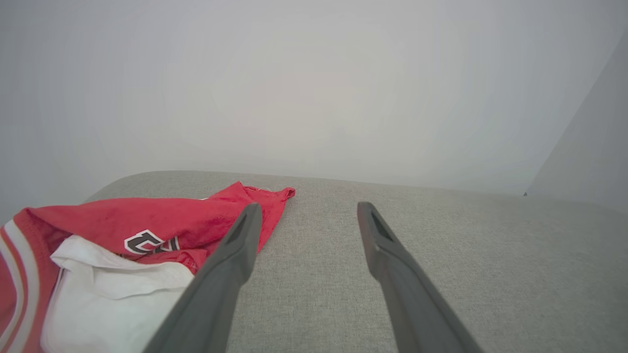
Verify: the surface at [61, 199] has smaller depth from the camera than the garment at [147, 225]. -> nope
